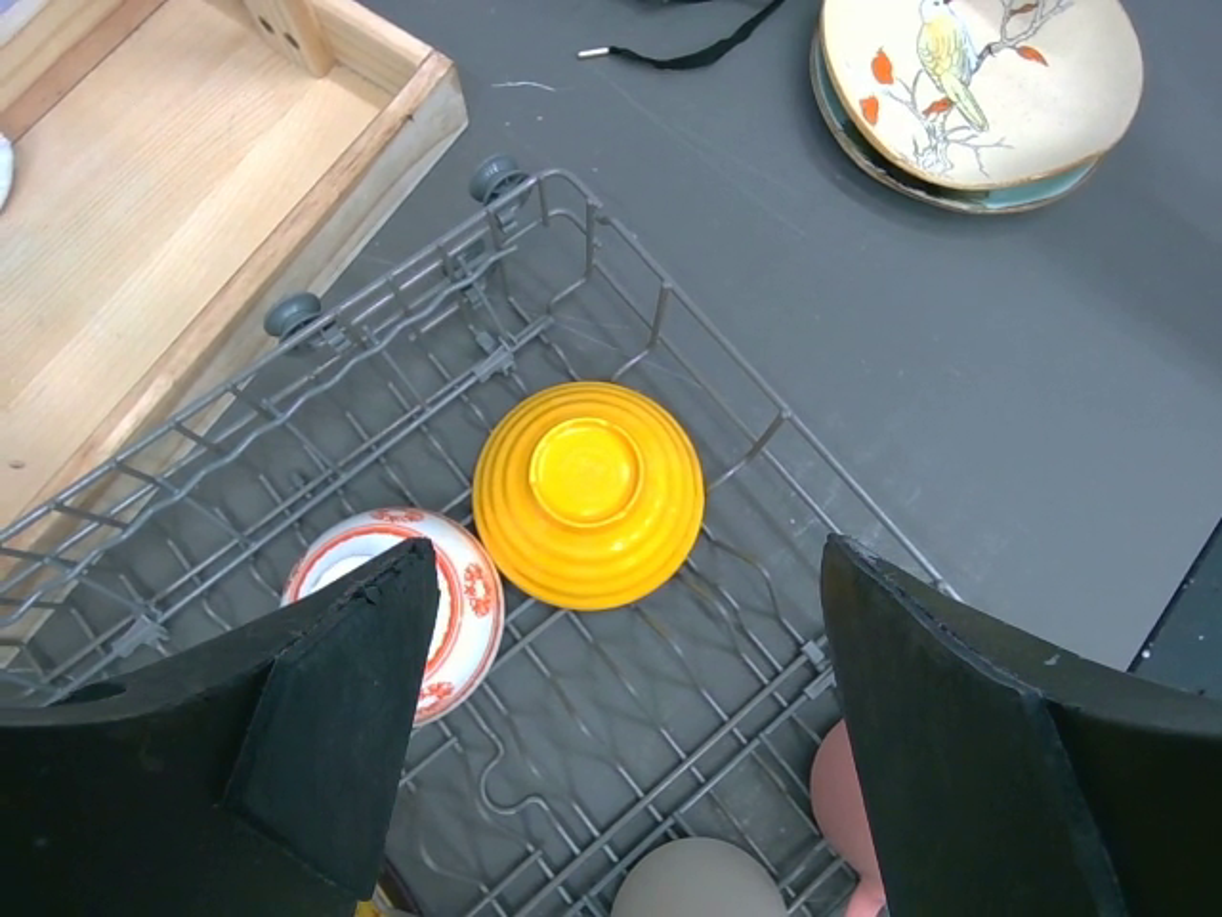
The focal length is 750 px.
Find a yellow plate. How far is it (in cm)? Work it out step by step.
Location: (587, 472)
Opposite edges: (474, 496), (703, 496)
Size in the image = 703 − 474 = 229 px
Real size ≈ 12.1 cm
Distance = focal length × real size / size in the image = 750 × 12.1 / 229 = 39.6 cm
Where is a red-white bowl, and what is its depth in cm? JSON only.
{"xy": [468, 629], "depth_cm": 35.8}
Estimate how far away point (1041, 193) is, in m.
0.454
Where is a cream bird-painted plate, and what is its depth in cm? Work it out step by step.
Location: (978, 94)
Opposite edges: (839, 95), (1138, 95)
Size in the image = 1138 − 839 = 299 px
Real size ≈ 18.6 cm
Distance = focal length × real size / size in the image = 750 × 18.6 / 299 = 46.7 cm
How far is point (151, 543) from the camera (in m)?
0.405
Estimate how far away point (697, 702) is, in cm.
39.3
